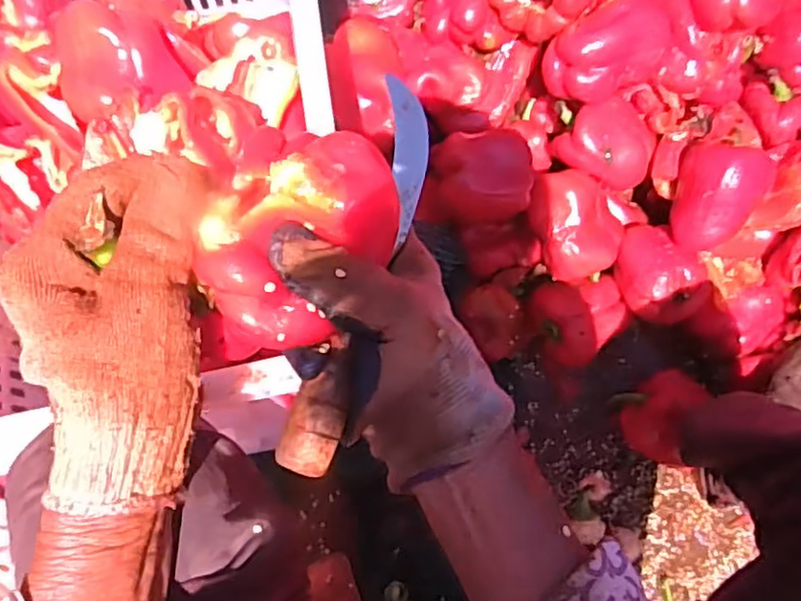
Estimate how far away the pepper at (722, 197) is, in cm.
65.3
